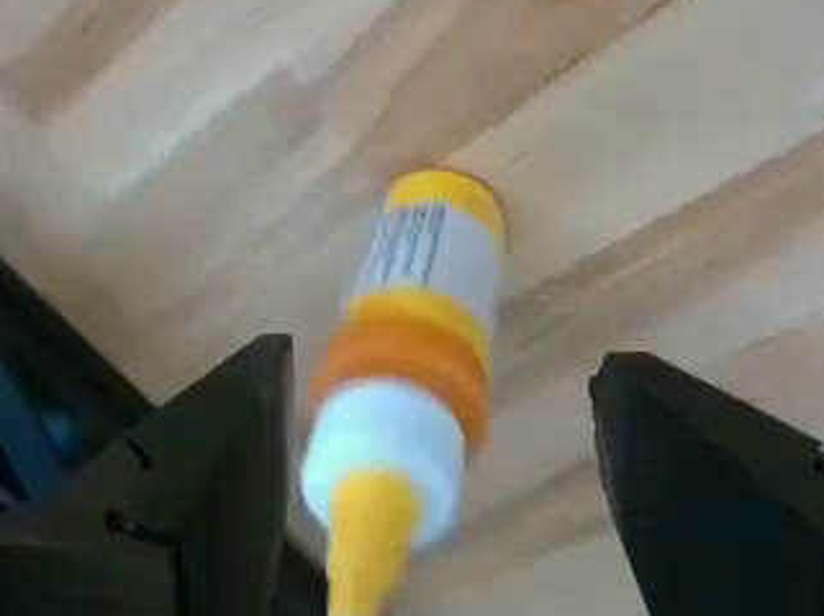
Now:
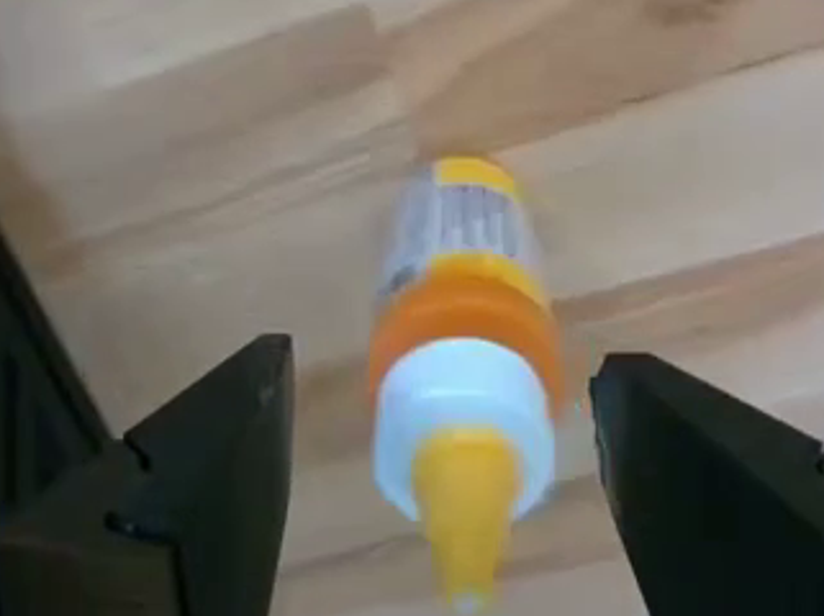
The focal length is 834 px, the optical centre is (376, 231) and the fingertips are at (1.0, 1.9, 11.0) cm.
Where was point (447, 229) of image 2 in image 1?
[377, 265]
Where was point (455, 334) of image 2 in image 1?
[367, 379]
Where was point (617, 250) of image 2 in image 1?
[594, 213]
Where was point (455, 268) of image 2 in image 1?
[370, 311]
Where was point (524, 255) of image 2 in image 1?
[459, 266]
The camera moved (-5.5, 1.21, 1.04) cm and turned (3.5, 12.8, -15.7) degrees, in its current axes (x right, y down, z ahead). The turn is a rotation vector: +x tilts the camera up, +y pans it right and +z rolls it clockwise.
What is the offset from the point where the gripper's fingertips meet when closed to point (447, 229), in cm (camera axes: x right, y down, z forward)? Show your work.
Match in image 1: (377, 265)
Lens distortion: small
With the camera's turn undone = (377, 265) rotated by (-3.5, -12.8, 15.7) degrees = (173, 290)
Shift in x = 173 - 447 = -274 px
Pixels from centre = 173 - 376 = -203 px
Depth = (focal length * move right - pixels from centre * move ahead) / shift = (834 * (-5.5) - (-203) * 1.04) / (-274) = (-4587 - (-211.12)) / (-274) = -4375.88 / (-274) = 16.0 cm
Right of the camera = (x - centre x) * depth / focal length = (447 - 376) * 16.0 / 834 = 1.4 cm
Down from the camera = (y - centre y) * depth / focal length = (229 - 231) * 16.0 / 834 = 0.0 cm
Offset = (right, down, depth) - fingertips = (1.4, 0.0, 16.0) - (1.0, 1.9, 11.0) = (0.4, -1.9, 5.0) cm
Between the fingers? no
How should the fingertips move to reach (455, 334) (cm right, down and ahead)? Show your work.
Match in image 1: (367, 379)
Lens distortion: small
With the camera's turn undone = (367, 379) rotated by (-3.5, -12.8, 15.7) degrees = (129, 403)
Shift in x = 129 - 455 = -326 px
Pixels from centre = 129 - 376 = -247 px
Depth = (focal length * move right - pixels from centre * move ahead) / shift = (834 * (-5.5) - (-247) * 1.04) / (-326) = (-4587 - (-256.88)) / (-326) = -4330.12 / (-326) = 13.3 cm
Right of the camera = (x - centre x) * depth / focal length = (455 - 376) * 13.3 / 834 = 1.3 cm
Down from the camera = (y - centre y) * depth / focal length = (334 - 231) * 13.3 / 834 = 1.6 cm
Offset = (right, down, depth) - fingertips = (1.3, 1.6, 13.3) - (1.0, 1.9, 11.0) = (0.3, -0.3, 2.3) cm
Between the fingers? no
